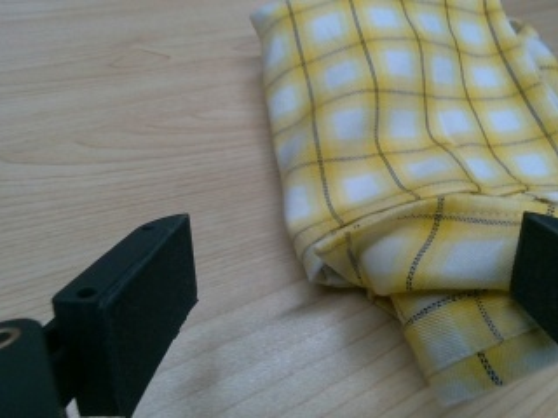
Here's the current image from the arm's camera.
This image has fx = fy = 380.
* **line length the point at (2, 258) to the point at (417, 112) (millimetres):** 181
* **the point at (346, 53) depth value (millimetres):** 176
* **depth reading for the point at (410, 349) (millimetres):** 139
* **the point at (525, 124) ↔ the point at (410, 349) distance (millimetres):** 130
